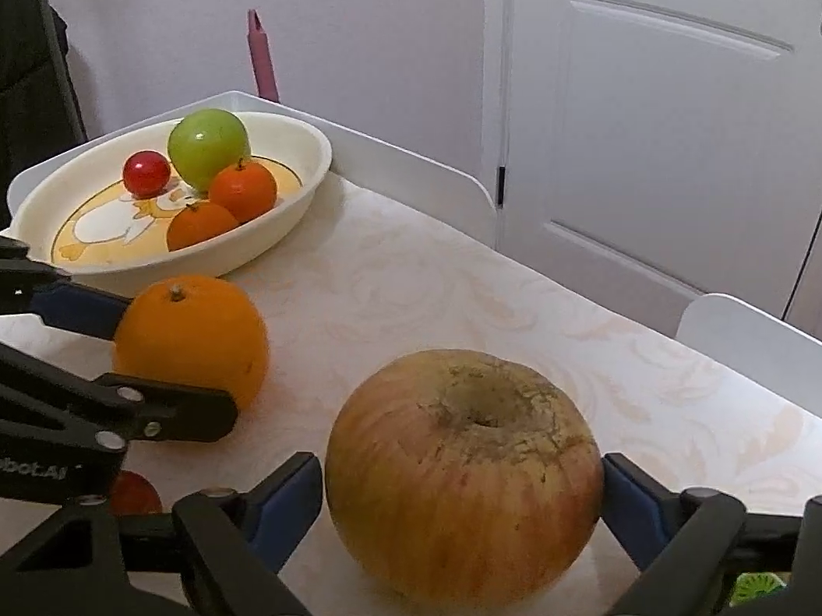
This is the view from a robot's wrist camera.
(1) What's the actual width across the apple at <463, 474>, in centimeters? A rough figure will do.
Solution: 6
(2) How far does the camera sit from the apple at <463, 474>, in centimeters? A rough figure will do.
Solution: 11
